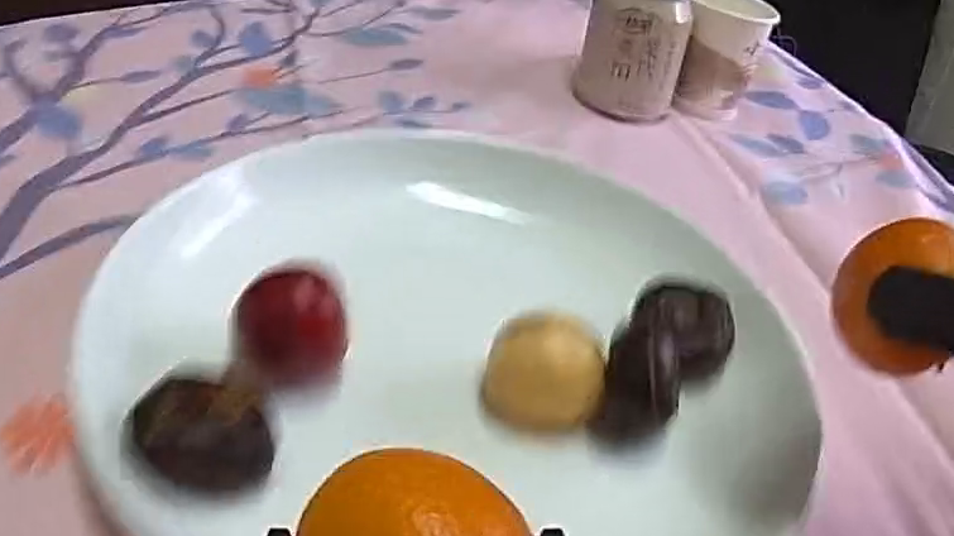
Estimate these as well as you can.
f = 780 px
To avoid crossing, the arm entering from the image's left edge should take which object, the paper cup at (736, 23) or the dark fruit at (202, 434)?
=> The dark fruit
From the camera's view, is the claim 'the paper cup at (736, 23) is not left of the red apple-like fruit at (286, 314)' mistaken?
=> No
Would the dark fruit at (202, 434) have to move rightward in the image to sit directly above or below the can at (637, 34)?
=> Yes
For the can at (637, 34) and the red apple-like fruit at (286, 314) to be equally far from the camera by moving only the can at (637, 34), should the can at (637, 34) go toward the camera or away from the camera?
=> Toward the camera
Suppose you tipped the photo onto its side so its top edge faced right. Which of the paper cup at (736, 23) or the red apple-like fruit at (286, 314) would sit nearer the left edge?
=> The red apple-like fruit
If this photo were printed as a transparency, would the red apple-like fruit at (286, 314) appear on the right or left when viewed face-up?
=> Left
